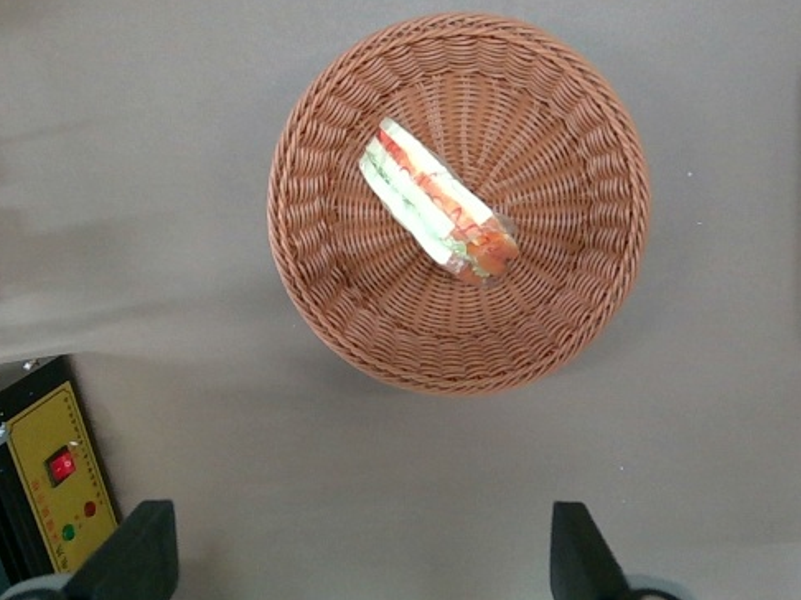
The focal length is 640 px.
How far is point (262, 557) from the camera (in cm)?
64.8
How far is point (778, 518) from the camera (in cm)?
61.3
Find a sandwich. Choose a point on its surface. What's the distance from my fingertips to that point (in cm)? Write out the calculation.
Where the fingertips would meet: at (369, 511), depth ≈ 16.3 cm
Sandwich: at (435, 203), depth ≈ 43.9 cm
Forward = object depth - fingertip depth = 43.9 - 16.3 = 27.6 cm
Right of the fingertips ≈ 2.5 cm
Down from the fingertips ≈ -12.3 cm
Straight-line distance = √(forward² + right² + down²) = √(27.6² + 2.5² + (-12.3)²) = 30.3 cm
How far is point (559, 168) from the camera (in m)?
0.520
